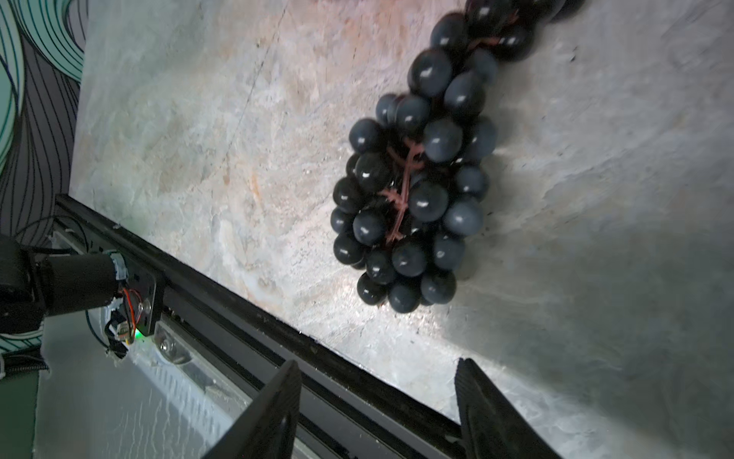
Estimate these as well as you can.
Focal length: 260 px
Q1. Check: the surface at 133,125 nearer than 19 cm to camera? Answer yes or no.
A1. no

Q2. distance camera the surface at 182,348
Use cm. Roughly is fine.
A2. 27 cm

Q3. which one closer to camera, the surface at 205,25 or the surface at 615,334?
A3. the surface at 615,334

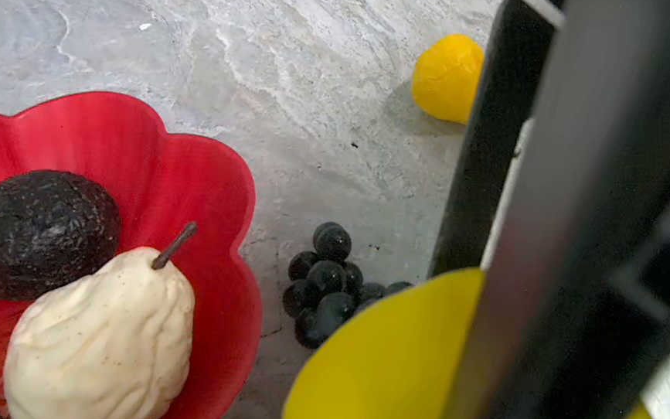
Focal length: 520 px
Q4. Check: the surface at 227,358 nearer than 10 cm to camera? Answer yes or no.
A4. no

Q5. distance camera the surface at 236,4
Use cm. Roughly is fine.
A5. 45 cm

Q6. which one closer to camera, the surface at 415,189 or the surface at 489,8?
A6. the surface at 415,189

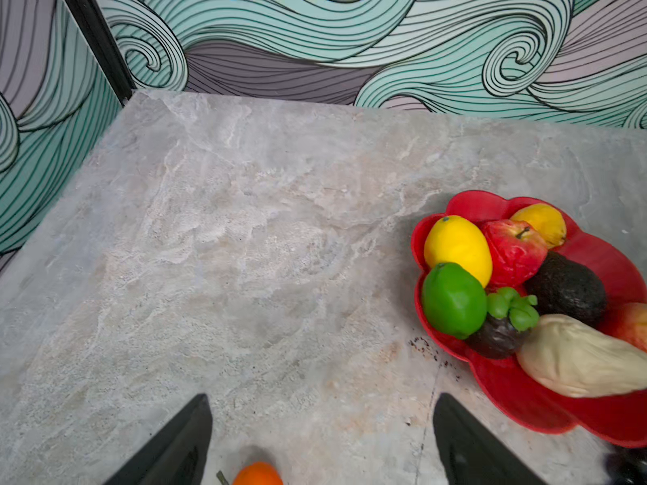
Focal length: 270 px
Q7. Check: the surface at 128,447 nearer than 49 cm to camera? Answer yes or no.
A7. yes

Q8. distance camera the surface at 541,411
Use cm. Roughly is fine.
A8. 23 cm

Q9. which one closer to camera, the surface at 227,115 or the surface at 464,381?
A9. the surface at 464,381

